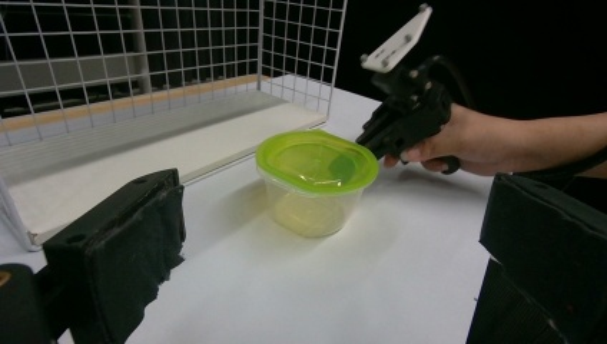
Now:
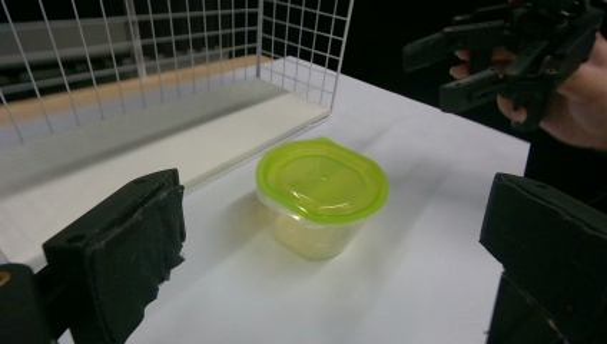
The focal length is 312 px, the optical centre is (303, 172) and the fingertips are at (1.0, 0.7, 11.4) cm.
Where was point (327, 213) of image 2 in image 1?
[322, 186]
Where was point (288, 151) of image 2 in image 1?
[286, 139]
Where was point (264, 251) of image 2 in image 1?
[263, 231]
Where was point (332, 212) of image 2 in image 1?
[327, 186]
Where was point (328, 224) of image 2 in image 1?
[322, 193]
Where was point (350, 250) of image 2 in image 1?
[346, 230]
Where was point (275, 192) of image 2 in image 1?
[274, 169]
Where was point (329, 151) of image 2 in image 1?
[324, 140]
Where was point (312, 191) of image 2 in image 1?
[308, 170]
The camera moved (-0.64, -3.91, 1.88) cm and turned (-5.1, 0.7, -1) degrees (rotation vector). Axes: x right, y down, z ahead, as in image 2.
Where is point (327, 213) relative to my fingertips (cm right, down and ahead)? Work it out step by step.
Same point in image 1: (322, 186)
Lens distortion: small
Without the rotation = (322, 186) rotated by (5.1, -0.7, 1) degrees = (318, 159)
Shift in y = 159 - 213 = -54 px
Pixels from centre = 159 - 172 = -13 px
Depth = (focal length * move down - pixels from centre * move ahead) / shift = (312 * (-3.91) - (-13) * 1.88) / (-54) = (-1219.92 - (-24.44)) / (-54) = -1195.48 / (-54) = 22.1 cm
Right of the camera = (x - centre x) * depth / focal length = (327 - 303) * 22.1 / 312 = 1.7 cm
Down from the camera = (y - centre y) * depth / focal length = (213 - 172) * 22.1 / 312 = 2.9 cm
From the fingertips = (right, down, depth) - fingertips = (1.7, 2.9, 22.1) - (1.0, 0.7, 11.4) = (0.7, 2.2, 10.7) cm
Would the fingertips close on that exact spot? no
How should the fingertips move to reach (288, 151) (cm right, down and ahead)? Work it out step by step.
Same point in image 1: (286, 139)
Lens distortion: small
Without the rotation = (286, 139) rotated by (5.1, -0.7, 1) degrees = (283, 110)
Shift in y = 110 - 151 = -41 px
Pixels from centre = 110 - 172 = -62 px
Depth = (focal length * move down - pixels from centre * move ahead) / shift = (312 * (-3.91) - (-62) * 1.88) / (-41) = (-1219.92 - (-116.56)) / (-41) = -1103.36 / (-41) = 26.9 cm
Right of the camera = (x - centre x) * depth / focal length = (288 - 303) * 26.9 / 312 = -1.3 cm
Down from the camera = (y - centre y) * depth / focal length = (151 - 172) * 26.9 / 312 = -1.8 cm
From the fingertips = (right, down, depth) - fingertips = (-1.3, -1.8, 26.9) - (1.0, 0.7, 11.4) = (-2.3, -2.5, 15.5) cm
Would the fingertips close on that exact spot? no
